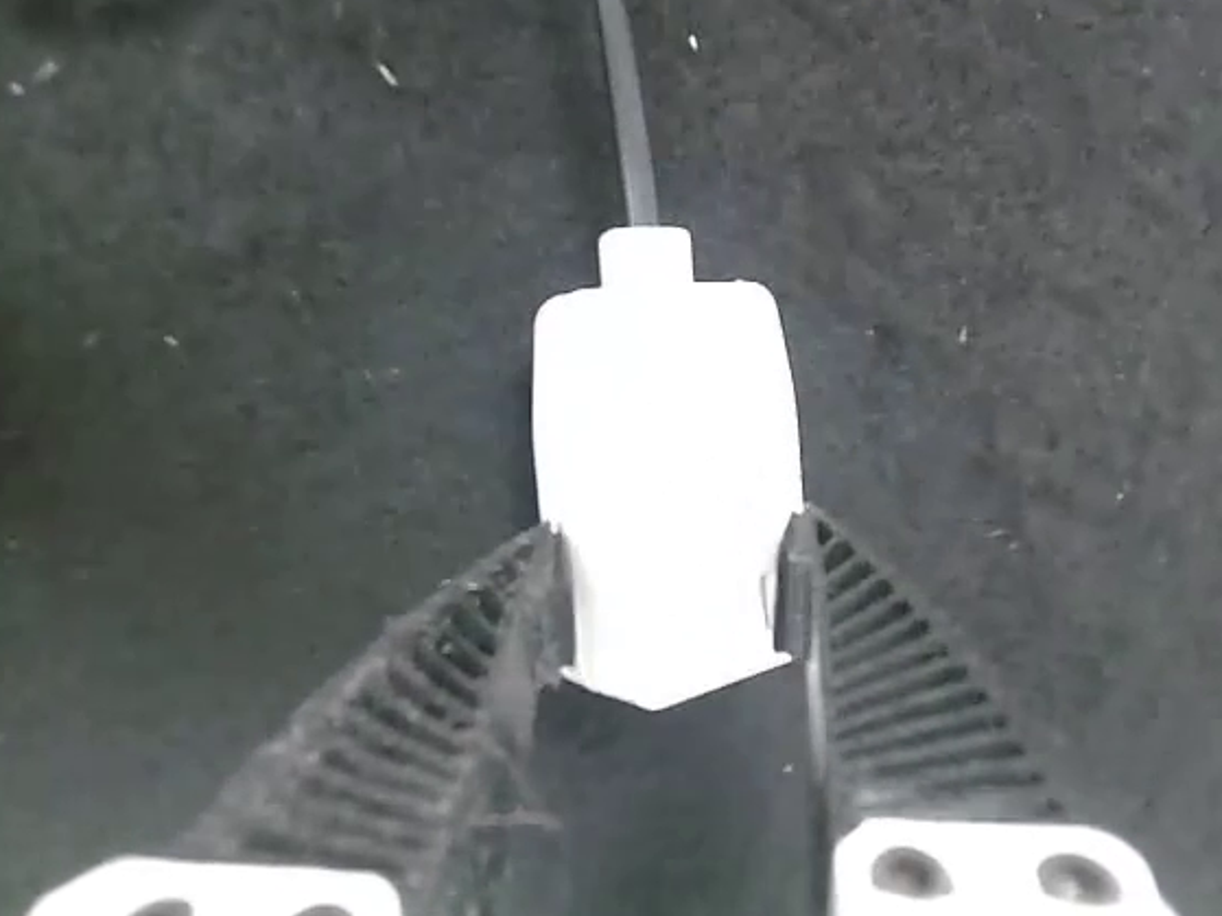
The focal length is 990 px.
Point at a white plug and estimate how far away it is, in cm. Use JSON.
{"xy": [665, 442], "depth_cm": 11.7}
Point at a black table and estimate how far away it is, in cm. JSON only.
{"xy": [1107, 243], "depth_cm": 14.9}
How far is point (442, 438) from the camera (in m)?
0.13
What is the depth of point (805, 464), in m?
0.14
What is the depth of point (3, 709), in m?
0.13
